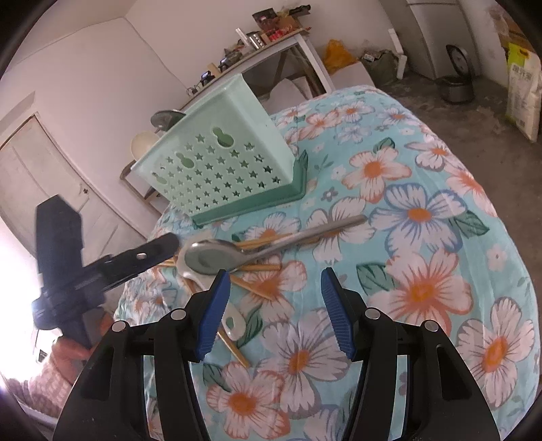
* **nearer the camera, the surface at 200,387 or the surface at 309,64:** surface at 200,387
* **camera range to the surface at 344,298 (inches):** 3.4
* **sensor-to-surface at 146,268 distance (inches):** 5.5
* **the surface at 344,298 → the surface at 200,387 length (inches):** 5.5
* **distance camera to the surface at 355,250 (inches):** 5.4
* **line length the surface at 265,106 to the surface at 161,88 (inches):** 56.8
